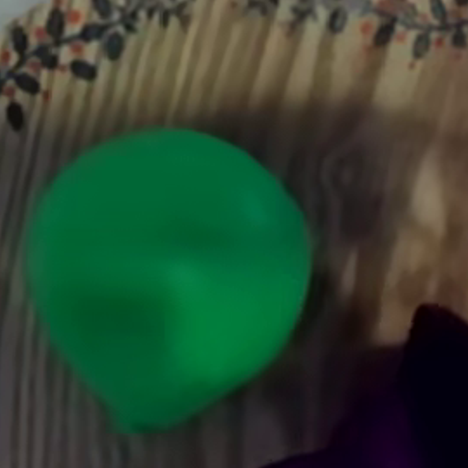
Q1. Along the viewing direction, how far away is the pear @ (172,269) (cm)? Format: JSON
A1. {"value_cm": 14.4}

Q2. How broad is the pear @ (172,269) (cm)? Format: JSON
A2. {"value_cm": 6.7}

